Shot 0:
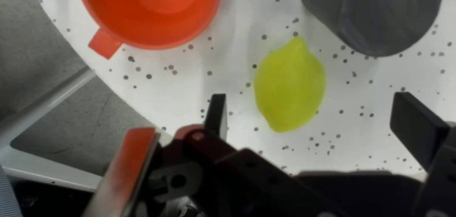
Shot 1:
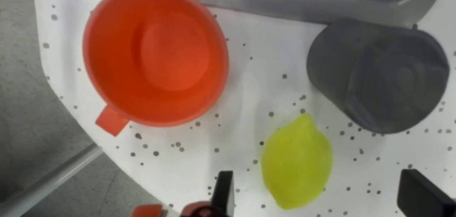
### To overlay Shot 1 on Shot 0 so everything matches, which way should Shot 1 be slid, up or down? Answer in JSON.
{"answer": "up"}

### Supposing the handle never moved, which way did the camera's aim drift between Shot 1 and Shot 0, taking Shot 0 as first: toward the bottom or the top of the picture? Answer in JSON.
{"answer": "the top"}

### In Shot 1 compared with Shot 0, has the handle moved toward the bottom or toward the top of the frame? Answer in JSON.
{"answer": "toward the bottom"}

